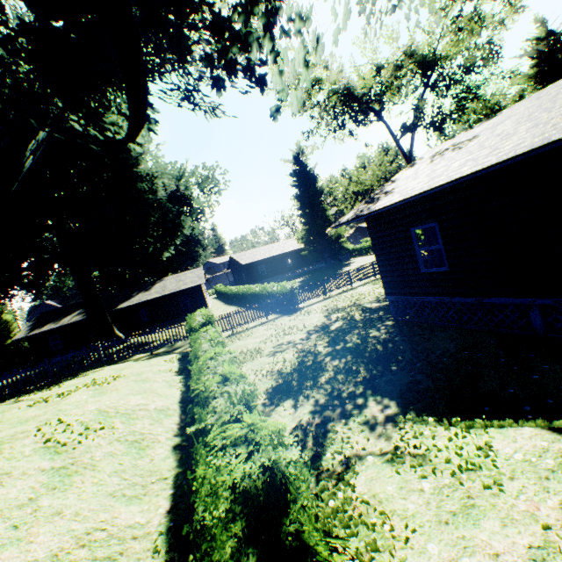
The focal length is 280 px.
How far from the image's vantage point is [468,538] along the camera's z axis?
117 inches

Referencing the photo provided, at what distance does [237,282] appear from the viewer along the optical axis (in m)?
52.8

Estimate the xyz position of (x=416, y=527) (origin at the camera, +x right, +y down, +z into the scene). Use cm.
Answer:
(155, 282, 322)

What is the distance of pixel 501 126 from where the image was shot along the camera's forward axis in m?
8.41

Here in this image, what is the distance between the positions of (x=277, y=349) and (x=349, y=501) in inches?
347

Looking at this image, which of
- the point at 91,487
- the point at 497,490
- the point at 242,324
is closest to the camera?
the point at 497,490

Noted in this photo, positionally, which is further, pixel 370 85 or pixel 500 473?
pixel 370 85

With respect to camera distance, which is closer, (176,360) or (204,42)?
(204,42)

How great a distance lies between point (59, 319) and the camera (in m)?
33.5

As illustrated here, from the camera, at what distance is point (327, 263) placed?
47.2m

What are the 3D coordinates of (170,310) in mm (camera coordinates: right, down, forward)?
(-13935, 3720, 35531)

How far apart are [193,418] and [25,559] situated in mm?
2819

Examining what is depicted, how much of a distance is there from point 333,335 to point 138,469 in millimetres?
8202

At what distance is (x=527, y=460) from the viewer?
3.61m

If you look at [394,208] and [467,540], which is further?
[394,208]

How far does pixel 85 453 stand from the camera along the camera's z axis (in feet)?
20.1

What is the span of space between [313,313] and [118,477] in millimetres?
12737

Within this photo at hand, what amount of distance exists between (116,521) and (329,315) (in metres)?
12.3

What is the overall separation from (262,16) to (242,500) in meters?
8.73

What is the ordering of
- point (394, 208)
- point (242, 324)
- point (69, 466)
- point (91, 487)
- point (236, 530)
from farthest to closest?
1. point (242, 324)
2. point (394, 208)
3. point (69, 466)
4. point (91, 487)
5. point (236, 530)

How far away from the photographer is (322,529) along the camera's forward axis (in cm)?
232

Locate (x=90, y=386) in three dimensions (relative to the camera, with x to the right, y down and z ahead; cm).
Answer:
(-693, 386, 1025)

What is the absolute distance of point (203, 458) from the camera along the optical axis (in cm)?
344
